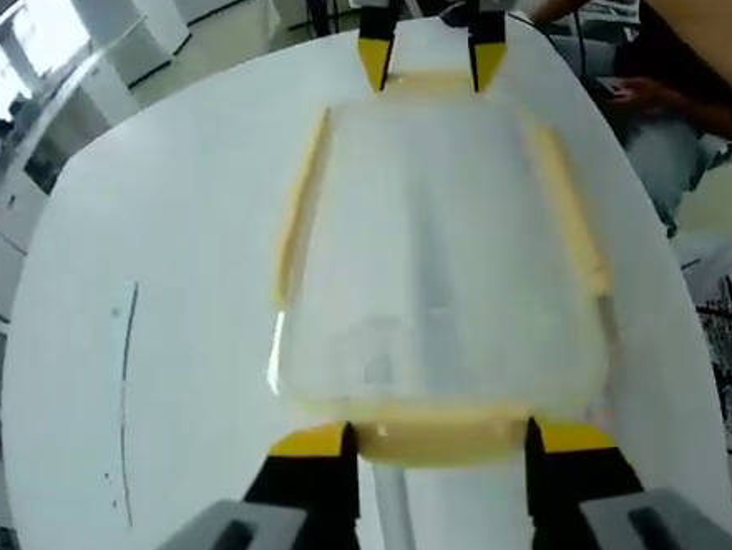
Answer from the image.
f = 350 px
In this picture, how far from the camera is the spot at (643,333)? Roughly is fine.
20cm
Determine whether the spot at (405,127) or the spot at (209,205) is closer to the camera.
the spot at (405,127)
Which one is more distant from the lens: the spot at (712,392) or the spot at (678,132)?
the spot at (678,132)
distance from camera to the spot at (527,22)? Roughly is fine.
40cm
